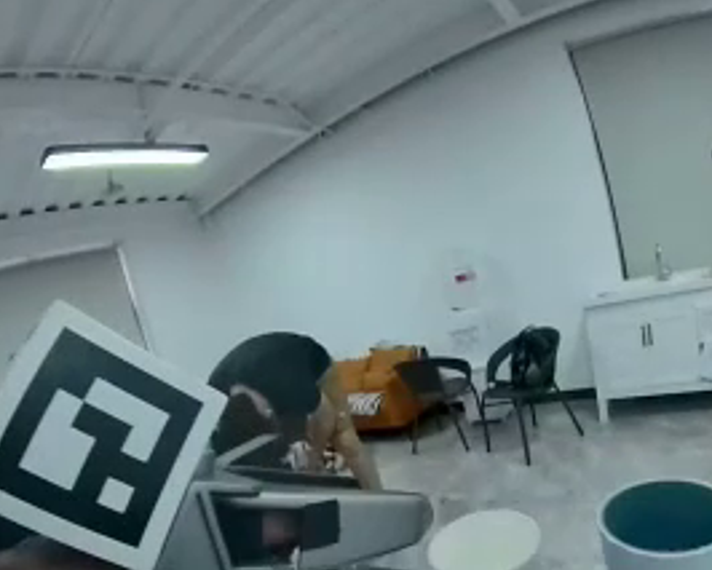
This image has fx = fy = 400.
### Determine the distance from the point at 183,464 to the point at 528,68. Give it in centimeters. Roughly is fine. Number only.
322

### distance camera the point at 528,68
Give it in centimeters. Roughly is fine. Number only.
265

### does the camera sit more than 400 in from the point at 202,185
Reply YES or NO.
NO

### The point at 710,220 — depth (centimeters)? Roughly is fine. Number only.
209

